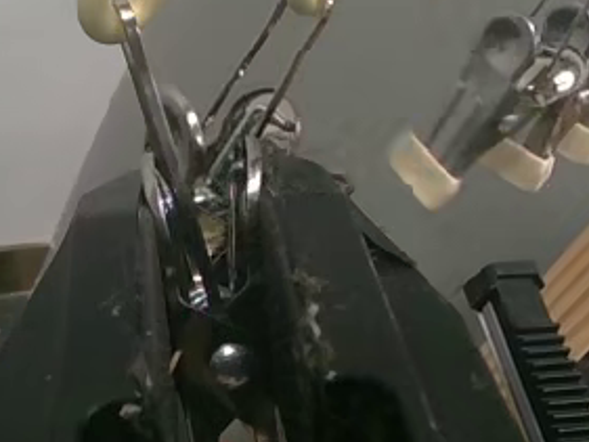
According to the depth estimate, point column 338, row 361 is 0.069 m from the camera.
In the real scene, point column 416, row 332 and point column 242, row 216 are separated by 0.023 m, point to point.
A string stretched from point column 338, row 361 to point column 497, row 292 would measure 0.112 m.
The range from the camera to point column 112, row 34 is 0.084 m.
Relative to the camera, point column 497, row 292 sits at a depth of 0.174 m.
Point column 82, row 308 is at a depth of 0.074 m.
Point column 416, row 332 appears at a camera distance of 0.075 m.
